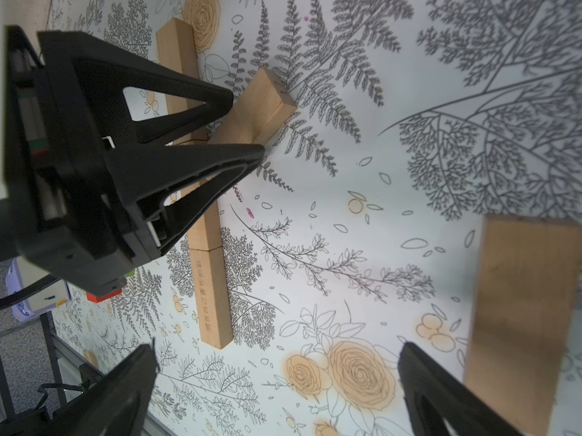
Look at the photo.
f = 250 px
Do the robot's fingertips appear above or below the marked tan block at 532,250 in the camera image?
below
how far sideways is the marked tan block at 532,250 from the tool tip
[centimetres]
right: 8.9
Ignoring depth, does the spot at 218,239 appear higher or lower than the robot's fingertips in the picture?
higher
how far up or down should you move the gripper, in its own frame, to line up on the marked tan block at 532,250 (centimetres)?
up: 3.9
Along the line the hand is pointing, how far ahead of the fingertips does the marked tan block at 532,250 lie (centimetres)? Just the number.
1.0
